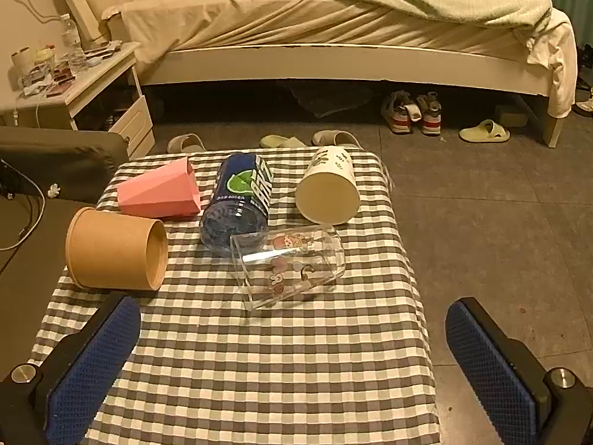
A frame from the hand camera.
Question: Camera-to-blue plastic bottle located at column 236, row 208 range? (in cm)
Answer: The z-distance from the camera to the blue plastic bottle located at column 236, row 208 is 36.4 centimeters.

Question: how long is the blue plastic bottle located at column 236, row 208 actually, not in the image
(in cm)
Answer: Measured end to end, the blue plastic bottle located at column 236, row 208 is approximately 11.9 centimeters.

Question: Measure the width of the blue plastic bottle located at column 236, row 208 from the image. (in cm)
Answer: Width-wise, the blue plastic bottle located at column 236, row 208 comes in at 6.1 centimeters.

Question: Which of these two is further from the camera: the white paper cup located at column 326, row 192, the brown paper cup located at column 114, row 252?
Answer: Out of the white paper cup located at column 326, row 192 and the brown paper cup located at column 114, row 252, the one further from the camera is the white paper cup.

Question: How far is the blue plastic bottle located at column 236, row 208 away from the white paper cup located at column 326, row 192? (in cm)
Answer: Straight-line distance, the blue plastic bottle located at column 236, row 208 to the white paper cup located at column 326, row 192: 9.9 centimeters.

